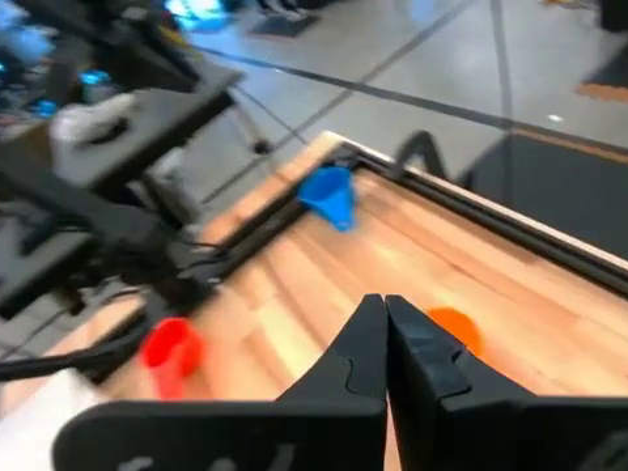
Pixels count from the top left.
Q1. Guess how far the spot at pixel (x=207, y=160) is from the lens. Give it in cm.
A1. approx. 311.6 centimetres

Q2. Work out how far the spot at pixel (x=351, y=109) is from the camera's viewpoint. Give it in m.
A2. approx. 2.796 metres

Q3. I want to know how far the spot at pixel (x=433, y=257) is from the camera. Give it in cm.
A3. approx. 52.5 centimetres

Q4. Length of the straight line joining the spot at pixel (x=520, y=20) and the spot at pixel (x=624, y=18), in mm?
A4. approx. 715 millimetres

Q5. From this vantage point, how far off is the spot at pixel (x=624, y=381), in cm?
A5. approx. 33.7 centimetres

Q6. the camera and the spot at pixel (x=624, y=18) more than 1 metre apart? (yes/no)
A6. yes

